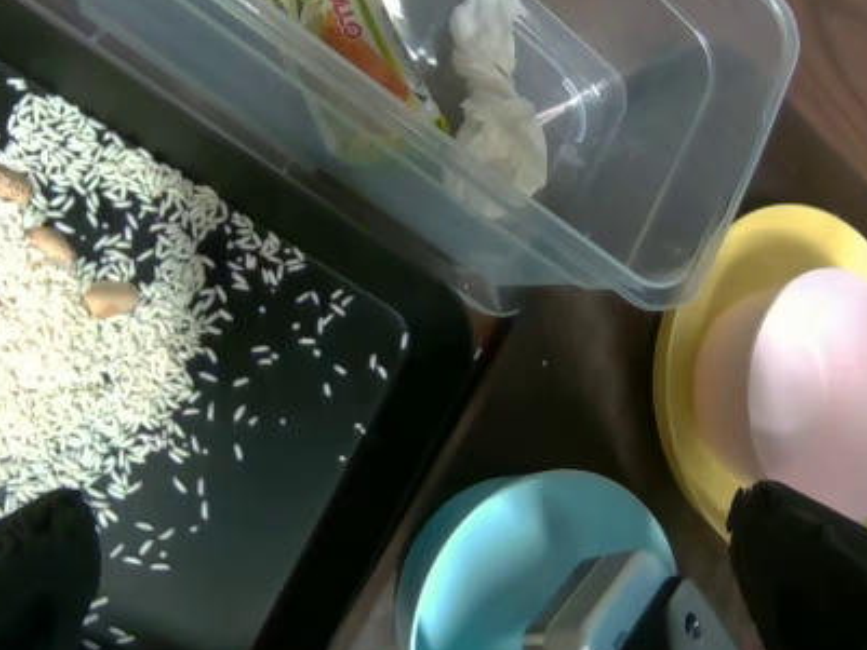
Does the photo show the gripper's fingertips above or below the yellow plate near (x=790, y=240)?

In the photo, the gripper's fingertips are below the yellow plate near (x=790, y=240).

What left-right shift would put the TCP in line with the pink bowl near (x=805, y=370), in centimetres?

The left/right displacement of the pink bowl relative to the tool tip is 18.5 cm right.

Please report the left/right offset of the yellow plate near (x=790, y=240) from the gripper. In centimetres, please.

The lateral move that lines the hand up with the yellow plate is 20.3 cm right.

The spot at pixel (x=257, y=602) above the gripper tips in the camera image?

No.

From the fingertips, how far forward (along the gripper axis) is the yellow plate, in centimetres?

In the pointing direction, the distance still to close between the jaws and the yellow plate is 27.2 cm.

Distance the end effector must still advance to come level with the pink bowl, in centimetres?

To be level with the pink bowl, the gripper must still advance 20.2 cm.

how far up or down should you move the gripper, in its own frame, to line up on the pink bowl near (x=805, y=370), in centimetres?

The gripper's vertical error to the pink bowl near (x=805, y=370), expressed in its own frame, is 11.0 cm down.

